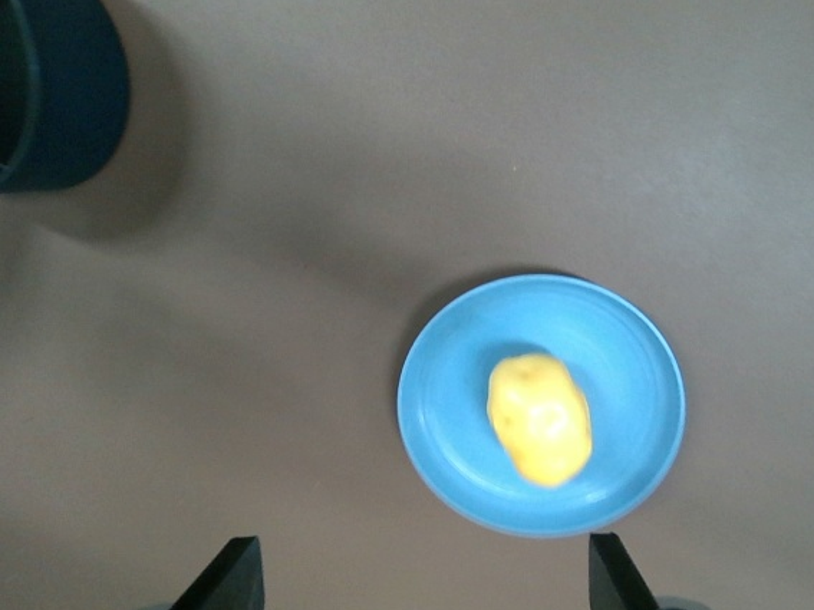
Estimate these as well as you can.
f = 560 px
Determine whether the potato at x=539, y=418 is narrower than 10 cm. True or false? True.
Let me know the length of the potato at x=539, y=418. 9 cm.
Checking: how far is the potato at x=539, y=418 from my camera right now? 35 cm.
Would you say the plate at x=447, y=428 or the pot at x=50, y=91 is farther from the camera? The plate.
